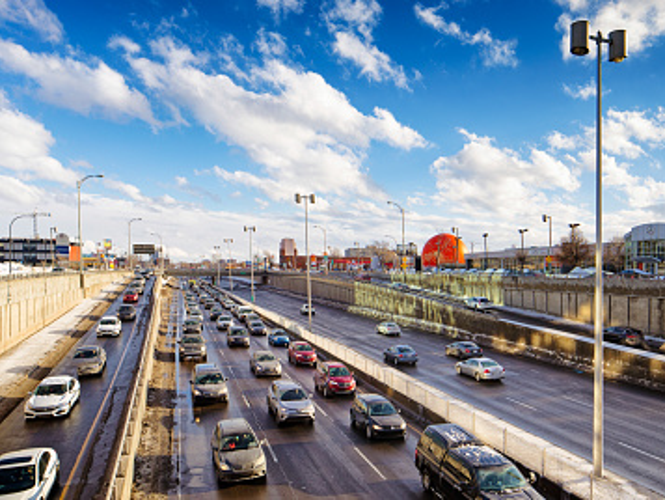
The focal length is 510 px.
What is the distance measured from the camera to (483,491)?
1166 centimetres

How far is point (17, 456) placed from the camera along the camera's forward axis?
14.2 m

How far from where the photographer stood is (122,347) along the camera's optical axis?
133 feet

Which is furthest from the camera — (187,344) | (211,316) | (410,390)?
(211,316)

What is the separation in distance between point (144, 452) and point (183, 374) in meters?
13.3

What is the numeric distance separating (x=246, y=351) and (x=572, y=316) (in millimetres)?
34674

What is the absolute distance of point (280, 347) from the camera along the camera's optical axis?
40.8 metres

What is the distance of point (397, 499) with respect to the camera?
13.7 metres

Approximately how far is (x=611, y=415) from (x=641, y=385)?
6.39 meters

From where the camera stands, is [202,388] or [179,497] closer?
[179,497]

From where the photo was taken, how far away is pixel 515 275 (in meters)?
65.4

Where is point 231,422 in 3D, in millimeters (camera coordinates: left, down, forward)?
(3204, 5535, 16458)

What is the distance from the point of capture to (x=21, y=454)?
14.3 m

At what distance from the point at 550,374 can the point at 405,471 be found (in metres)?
18.7

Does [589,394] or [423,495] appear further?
[589,394]

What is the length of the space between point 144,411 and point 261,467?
8657mm

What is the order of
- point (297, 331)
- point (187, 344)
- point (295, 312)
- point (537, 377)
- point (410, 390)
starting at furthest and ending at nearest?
point (295, 312) → point (297, 331) → point (187, 344) → point (537, 377) → point (410, 390)

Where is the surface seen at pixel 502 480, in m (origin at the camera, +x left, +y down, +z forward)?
(-4.02, 5.43, 11.88)

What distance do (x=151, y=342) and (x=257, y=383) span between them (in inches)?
389

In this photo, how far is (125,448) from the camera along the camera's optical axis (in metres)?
15.3

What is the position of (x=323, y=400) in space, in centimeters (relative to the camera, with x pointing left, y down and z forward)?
(41, 717, 2437)

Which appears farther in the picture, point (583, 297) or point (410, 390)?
point (583, 297)

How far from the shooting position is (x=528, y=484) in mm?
12033
